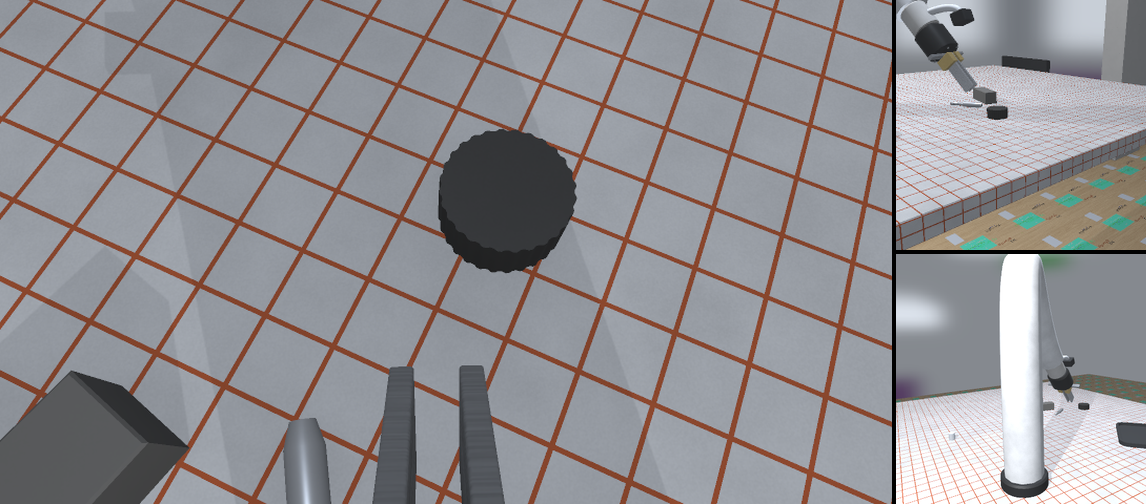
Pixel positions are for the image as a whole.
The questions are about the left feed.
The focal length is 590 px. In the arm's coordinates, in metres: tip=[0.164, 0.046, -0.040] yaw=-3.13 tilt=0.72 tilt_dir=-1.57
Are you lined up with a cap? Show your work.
Cap: at (504, 199)
Spot straight below the gripper: (435, 431)
Gap right in the image ≈ 0.021 m
Gap up in the image ≈ 0.063 m
Image right, in the arm's axes = (cos(yaw), sin(yaw)) = (cos(-3.13), sin(-3.13)) = (-1.000, -0.012)
Image up, in the arm's axes = (-sin(yaw), cos(yaw)) = (0.012, -1.000)
Move = gap right × image right + gap up × image up = 0.021 × (-1.000, -0.012) + 0.063 × (0.012, -1.000) = (-0.020, -0.063) m
New position = tip + move = (0.164, 0.046) + (-0.020, -0.063) = (0.144, -0.017) m
Length of the move = √((-0.020)² + (-0.063)²) = 0.066 m
Lined up (within 0.02 m)? 0.066 ≥ 0.02, so no
